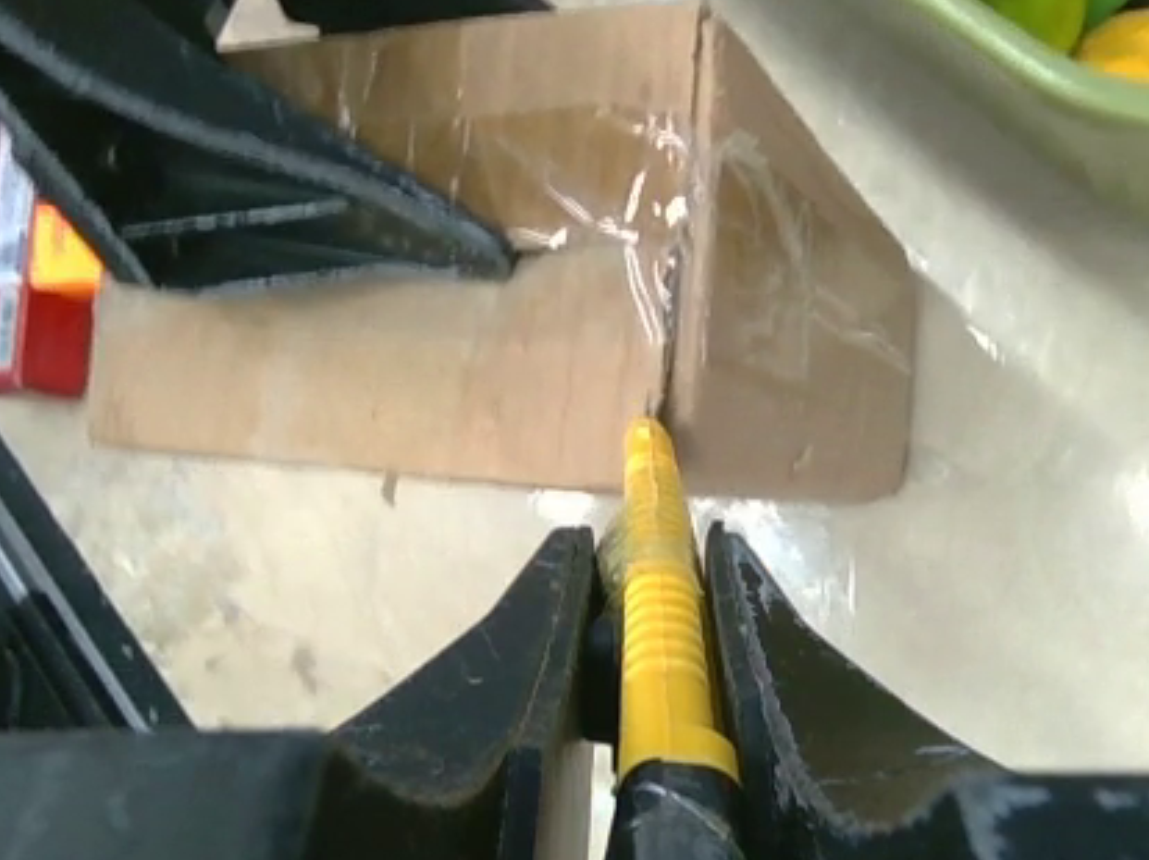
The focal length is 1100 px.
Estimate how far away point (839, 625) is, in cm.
41.3
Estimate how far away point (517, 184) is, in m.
0.235
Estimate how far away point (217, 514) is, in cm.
56.1
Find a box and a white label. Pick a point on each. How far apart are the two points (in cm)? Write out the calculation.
Box: pixel (709, 281), depth ≈ 21.9 cm
White label: pixel (12, 264), depth ≈ 59.4 cm
Difference across the image ≈ 37.0 cm
Depth difference = 59.4 - 21.9 = 37.5 cm
Total distance = √(difference across the image² + depth difference²) = √(37.0² + 37.5²) = 52.7 cm
